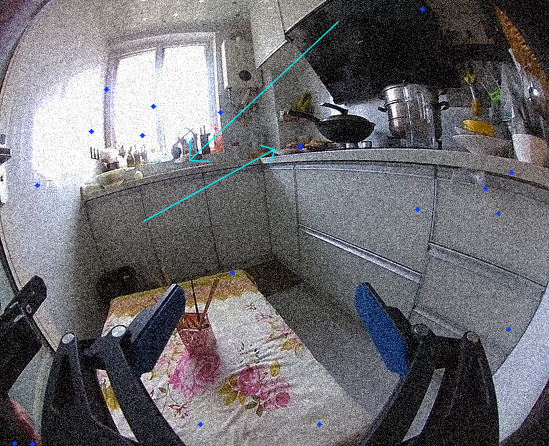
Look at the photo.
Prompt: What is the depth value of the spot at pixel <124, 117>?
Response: Approx. 139.4 cm

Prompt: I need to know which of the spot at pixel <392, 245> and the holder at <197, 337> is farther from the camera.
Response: The spot at pixel <392, 245>

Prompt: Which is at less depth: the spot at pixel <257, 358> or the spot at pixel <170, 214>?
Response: The spot at pixel <257, 358>

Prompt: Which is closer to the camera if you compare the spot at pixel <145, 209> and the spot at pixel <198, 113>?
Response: The spot at pixel <145, 209>

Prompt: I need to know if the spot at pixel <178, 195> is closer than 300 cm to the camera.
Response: Yes

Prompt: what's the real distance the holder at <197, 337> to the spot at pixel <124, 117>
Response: Approx. 195.8 cm

